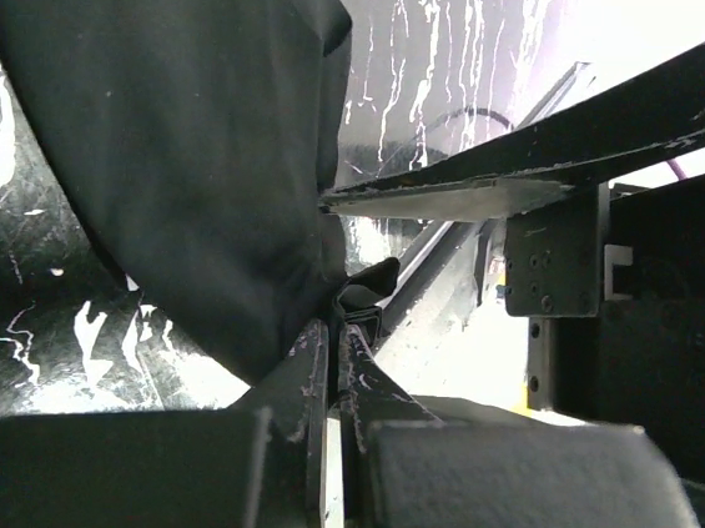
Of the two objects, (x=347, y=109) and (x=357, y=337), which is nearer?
(x=357, y=337)

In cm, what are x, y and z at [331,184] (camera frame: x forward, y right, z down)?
(18.1, -0.8, -3.0)

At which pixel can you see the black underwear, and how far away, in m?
(180, 154), 0.121 m

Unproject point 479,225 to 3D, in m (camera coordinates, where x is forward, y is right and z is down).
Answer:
(0.361, 0.094, -0.028)

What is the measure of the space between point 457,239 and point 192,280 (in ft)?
0.774

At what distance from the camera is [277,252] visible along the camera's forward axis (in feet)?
0.514

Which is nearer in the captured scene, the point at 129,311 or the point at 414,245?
the point at 129,311

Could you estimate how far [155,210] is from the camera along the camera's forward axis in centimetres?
12.0

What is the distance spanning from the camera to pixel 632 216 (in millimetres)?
153

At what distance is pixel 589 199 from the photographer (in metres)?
0.153

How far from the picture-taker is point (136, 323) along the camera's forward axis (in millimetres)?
126

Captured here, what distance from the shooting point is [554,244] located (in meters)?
0.167

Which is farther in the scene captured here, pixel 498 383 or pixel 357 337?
pixel 498 383

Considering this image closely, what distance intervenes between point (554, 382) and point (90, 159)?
0.162 metres

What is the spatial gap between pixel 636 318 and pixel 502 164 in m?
0.057

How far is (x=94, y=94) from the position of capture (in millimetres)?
100

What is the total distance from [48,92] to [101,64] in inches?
0.51

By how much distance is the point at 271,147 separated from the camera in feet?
0.483
